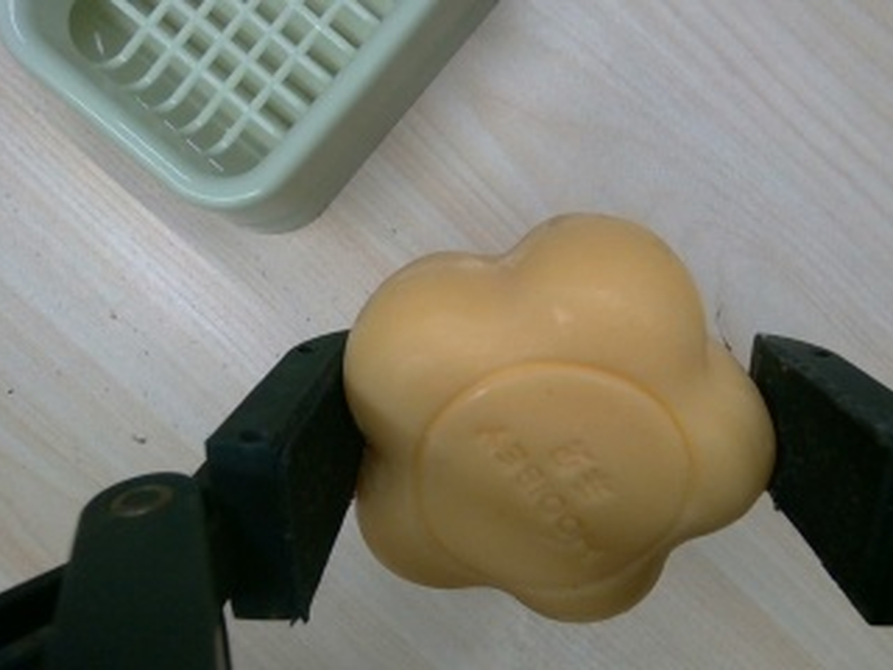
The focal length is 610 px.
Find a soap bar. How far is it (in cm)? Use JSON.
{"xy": [562, 417], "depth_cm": 7.4}
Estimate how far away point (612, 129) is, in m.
0.174
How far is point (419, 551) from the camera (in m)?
0.084
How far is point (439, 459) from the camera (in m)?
0.077
